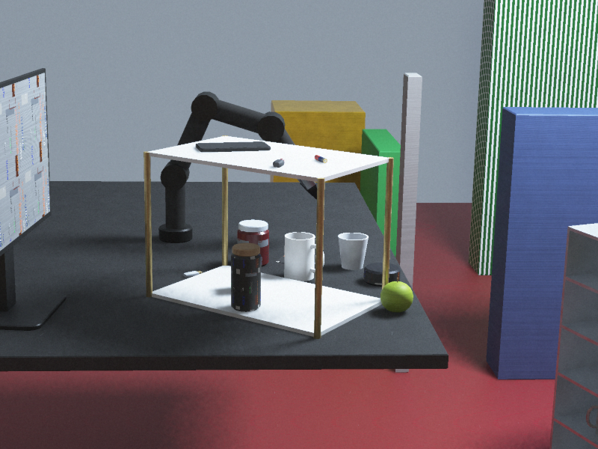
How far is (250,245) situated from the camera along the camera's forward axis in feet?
7.31

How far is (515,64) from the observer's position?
5195 millimetres

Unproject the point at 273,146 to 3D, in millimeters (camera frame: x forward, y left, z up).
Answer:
(2366, 56, 174)

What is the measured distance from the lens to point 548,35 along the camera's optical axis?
517.0 cm

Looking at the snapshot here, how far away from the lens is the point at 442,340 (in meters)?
4.51

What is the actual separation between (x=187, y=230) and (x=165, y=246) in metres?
0.08

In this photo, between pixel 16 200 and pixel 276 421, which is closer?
pixel 16 200

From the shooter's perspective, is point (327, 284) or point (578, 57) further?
point (578, 57)

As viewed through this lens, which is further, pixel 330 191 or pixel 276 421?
pixel 276 421

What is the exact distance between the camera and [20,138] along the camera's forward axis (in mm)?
2216

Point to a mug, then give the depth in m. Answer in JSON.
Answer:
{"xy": [300, 256], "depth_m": 2.462}

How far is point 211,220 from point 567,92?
2.79m

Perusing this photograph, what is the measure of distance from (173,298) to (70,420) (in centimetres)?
154.5

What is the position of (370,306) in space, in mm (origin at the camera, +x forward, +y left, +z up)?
(2282, -153, -176)

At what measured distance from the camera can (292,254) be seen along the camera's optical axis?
2465 mm

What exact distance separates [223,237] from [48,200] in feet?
1.37

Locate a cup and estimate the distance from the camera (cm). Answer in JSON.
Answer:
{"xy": [353, 250], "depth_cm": 255.5}

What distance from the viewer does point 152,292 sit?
234.4 cm

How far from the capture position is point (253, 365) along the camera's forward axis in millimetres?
2017
